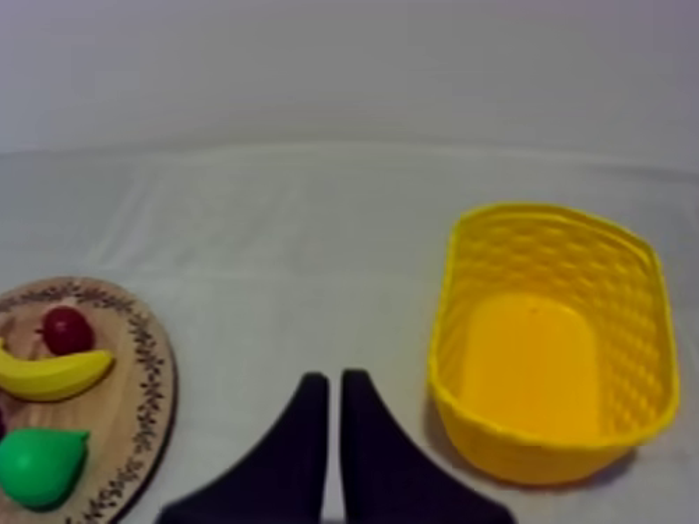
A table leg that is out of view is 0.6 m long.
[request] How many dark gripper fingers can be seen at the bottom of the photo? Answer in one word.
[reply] Two
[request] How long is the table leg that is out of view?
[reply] 0.6 m
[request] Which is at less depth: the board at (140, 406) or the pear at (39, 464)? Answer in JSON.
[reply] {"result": "pear"}
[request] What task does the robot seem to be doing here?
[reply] It seems to be moving toy fruit between the round board and the yellow basket.
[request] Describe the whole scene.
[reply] A round wooden board with a patterned rim sits at the left, holding a yellow banana, a small round red item and a green pear-shaped item. An empty yellow basket stands on the right. Both rest on a pale surface, with dark gripper fingers reaching in from the bottom.
